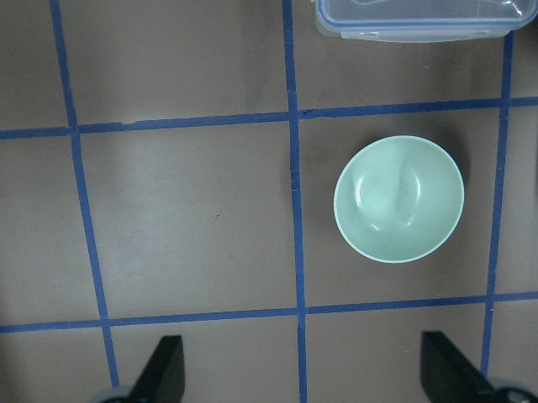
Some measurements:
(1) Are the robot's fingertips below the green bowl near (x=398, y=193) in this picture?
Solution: Yes.
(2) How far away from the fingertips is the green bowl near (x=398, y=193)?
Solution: 329 mm.
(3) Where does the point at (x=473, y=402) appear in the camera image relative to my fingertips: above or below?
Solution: Below.
